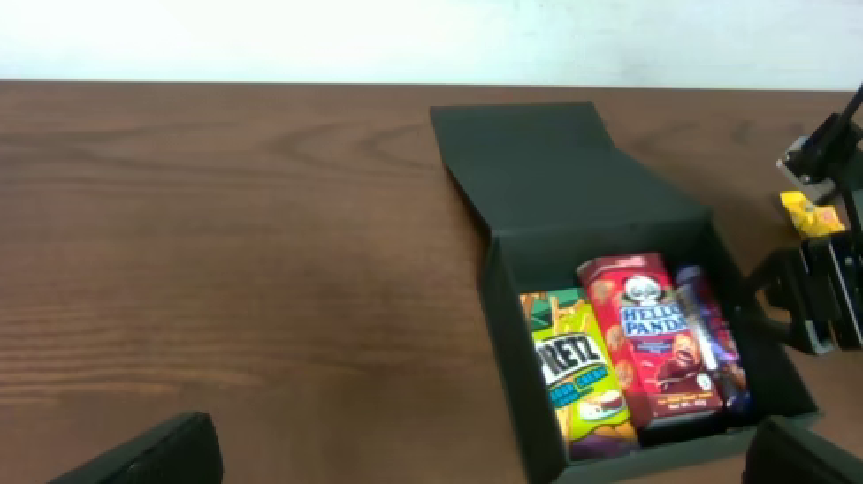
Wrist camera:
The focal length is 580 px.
Query: How far forward must the end effector still travel before its fingertips come level with the box at (x=570, y=205)?
Result: roughly 15.3 inches
Query: Quick one: lateral offset from the jaws to the box at (x=570, y=205)?
Result: right by 3.1 inches
